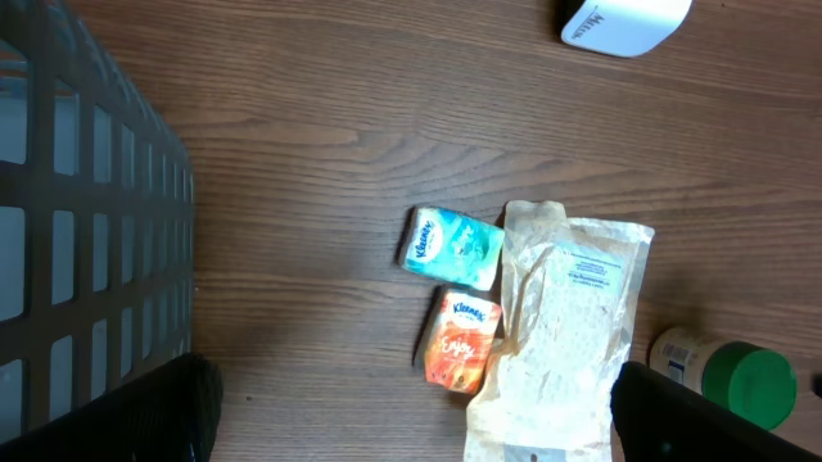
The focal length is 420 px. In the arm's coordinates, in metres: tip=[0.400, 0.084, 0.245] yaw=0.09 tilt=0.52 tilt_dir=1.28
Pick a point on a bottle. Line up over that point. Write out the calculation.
Bottle: pixel (740, 374)
Spot straight below the gripper: (348, 279)
Offset right in the picture ≈ 0.291 m
Offset up in the picture ≈ -0.066 m
Picture right, in the arm's axes = (cos(yaw), sin(yaw)) = (cos(0.09), sin(0.09)) = (0.996, 0.090)
Picture up, in the arm's axes = (-sin(yaw), cos(yaw)) = (-0.090, 0.996)
Move = offset right · picture right + offset up · picture up = 0.291 · (0.996, 0.090) + (-0.066) · (-0.090, 0.996) = (0.296, -0.040) m
Goal = tip + move = (0.400, 0.084) + (0.296, -0.040) = (0.696, 0.044) m
Length of the move = √(0.296² + (-0.040)²) = 0.299 m
Lined up before the move (within 0.02 m)? 0.299 ≥ 0.02, so no
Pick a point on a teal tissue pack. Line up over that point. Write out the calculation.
Teal tissue pack: pixel (450, 252)
Spot straight below the gripper: (348, 279)
Offset right in the picture ≈ 0.077 m
Offset up in the picture ≈ 0.023 m
Picture right, in the arm's axes = (cos(yaw), sin(yaw)) = (cos(0.09), sin(0.09)) = (0.996, 0.090)
Picture up, in the arm's axes = (-sin(yaw), cos(yaw)) = (-0.090, 0.996)
Move = offset right · picture right + offset up · picture up = 0.077 · (0.996, 0.090) + 0.023 · (-0.090, 0.996) = (0.075, 0.030) m
Goal = tip + move = (0.400, 0.084) + (0.075, 0.030) = (0.475, 0.114) m
Length of the move = √(0.075² + 0.030²) = 0.081 m
Lined up before the move (within 0.02 m)? 0.081 ≥ 0.02, so no
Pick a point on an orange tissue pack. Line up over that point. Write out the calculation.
Orange tissue pack: pixel (457, 335)
Spot straight below the gripper: (348, 279)
Offset right in the picture ≈ 0.085 m
Offset up in the picture ≈ -0.043 m
Picture right, in the arm's axes = (cos(yaw), sin(yaw)) = (cos(0.09), sin(0.09)) = (0.996, 0.090)
Picture up, in the arm's axes = (-sin(yaw), cos(yaw)) = (-0.090, 0.996)
Move = offset right · picture right + offset up · picture up = 0.085 · (0.996, 0.090) + (-0.043) · (-0.090, 0.996) = (0.089, -0.035) m
Goal = tip + move = (0.400, 0.084) + (0.089, -0.035) = (0.489, 0.049) m
Length of the move = √(0.089² + (-0.035)²) = 0.096 m
Lined up before the move (within 0.02 m)? 0.096 ≥ 0.02, so no
